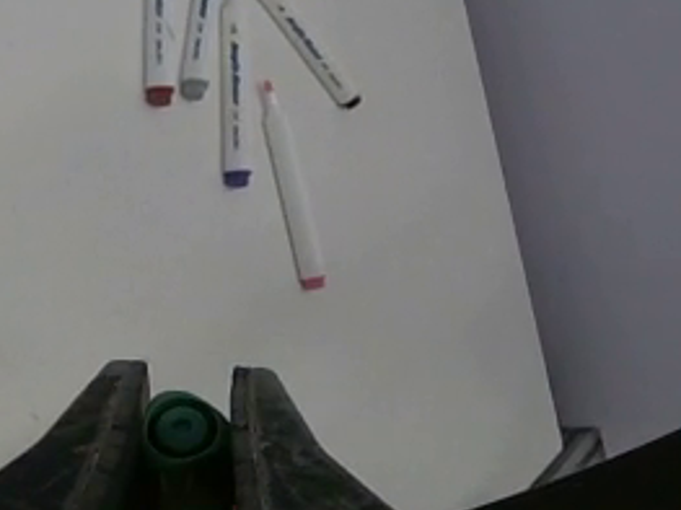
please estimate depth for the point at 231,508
13.2 centimetres
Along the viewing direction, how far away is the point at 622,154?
76.4 centimetres
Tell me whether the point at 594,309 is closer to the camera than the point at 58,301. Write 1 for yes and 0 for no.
0
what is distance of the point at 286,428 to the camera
11.2 centimetres
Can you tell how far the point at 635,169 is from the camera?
76.3 centimetres
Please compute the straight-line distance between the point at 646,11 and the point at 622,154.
10.1 centimetres
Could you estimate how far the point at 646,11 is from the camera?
73.1 centimetres
